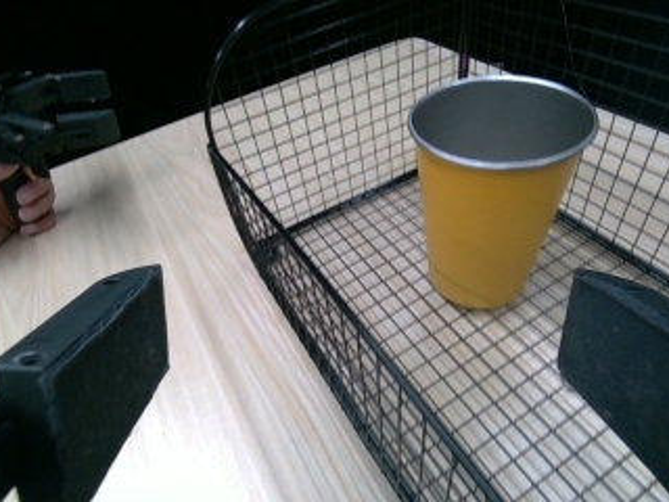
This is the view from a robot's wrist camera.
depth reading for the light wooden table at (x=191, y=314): 31 cm
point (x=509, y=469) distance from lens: 22 cm
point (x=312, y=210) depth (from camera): 38 cm
